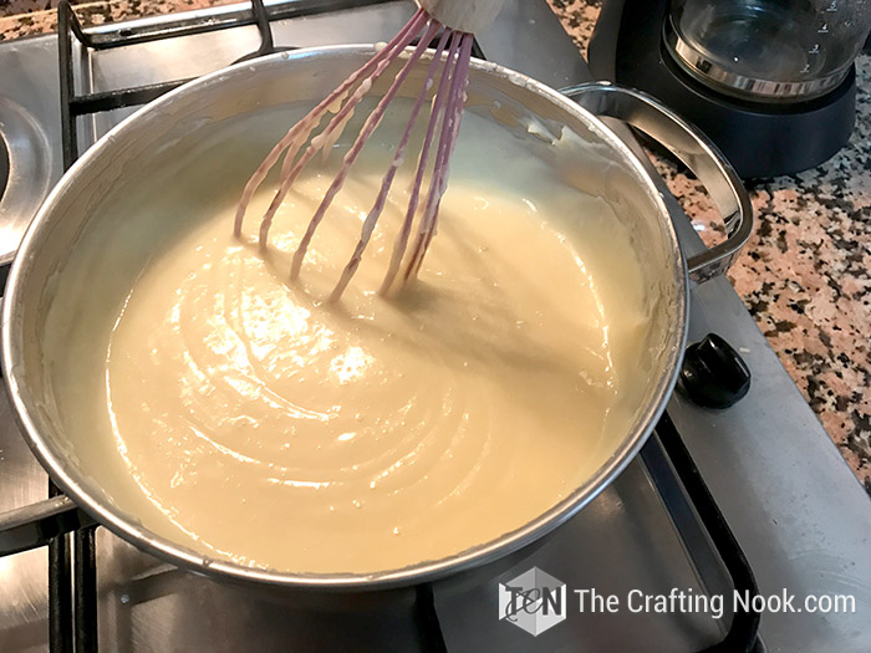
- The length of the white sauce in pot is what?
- 8.9 inches.
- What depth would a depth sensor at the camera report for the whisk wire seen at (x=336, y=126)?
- 16.2 inches.
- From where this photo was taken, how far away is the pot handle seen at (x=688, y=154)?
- 16.1 inches.
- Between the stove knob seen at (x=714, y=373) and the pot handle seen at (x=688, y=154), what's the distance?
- 3.2 inches.
